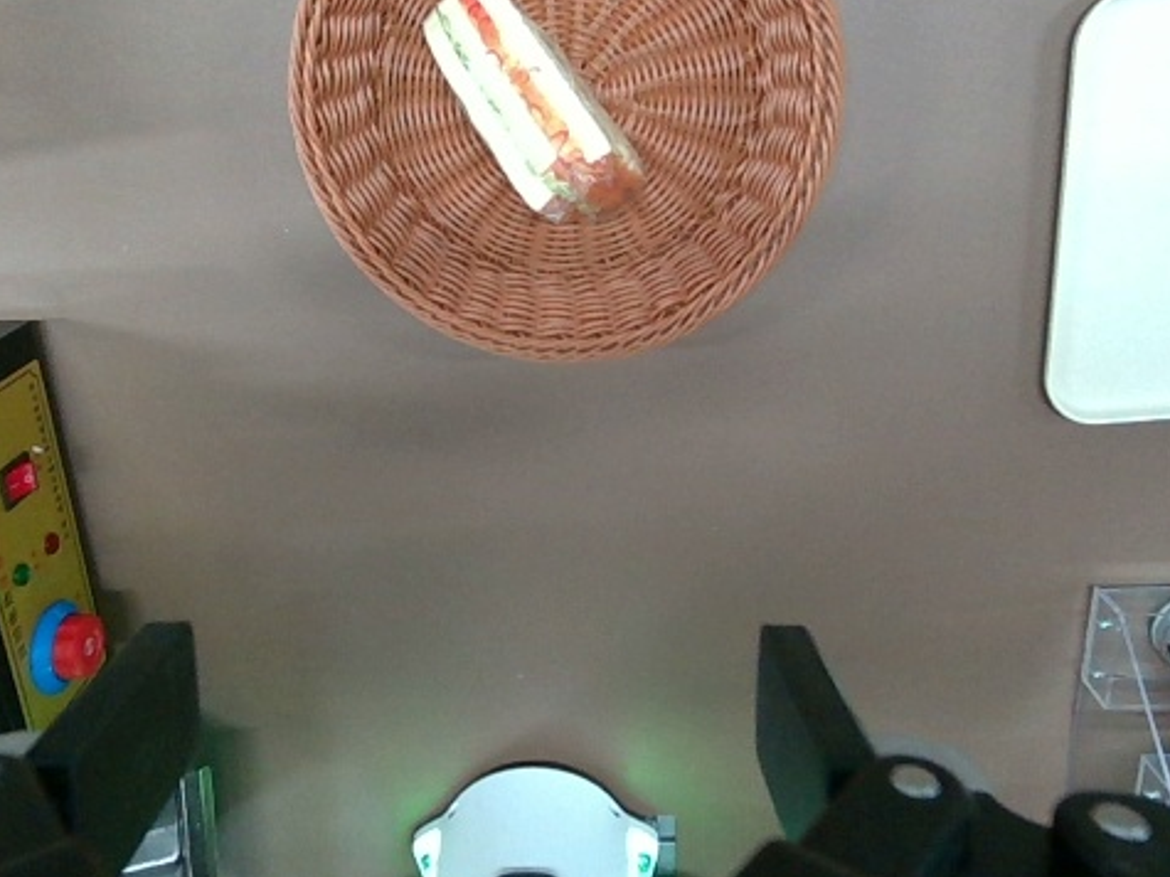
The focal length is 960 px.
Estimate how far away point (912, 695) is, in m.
0.687
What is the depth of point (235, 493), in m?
0.651
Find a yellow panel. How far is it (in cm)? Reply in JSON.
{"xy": [20, 518], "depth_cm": 58.3}
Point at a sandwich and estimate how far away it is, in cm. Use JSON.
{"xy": [530, 97], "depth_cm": 46.0}
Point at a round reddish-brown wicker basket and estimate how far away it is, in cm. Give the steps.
Location: (722, 222)
Edge pixels: (289, 75), (841, 75)
Apparent size = 841 - 289 = 552 px
Actual size ≈ 29.0 cm
Distance from the camera = focal length · actual size / apparent size = 960 · 29.0 / 552 = 50.4 cm
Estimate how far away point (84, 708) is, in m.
0.120
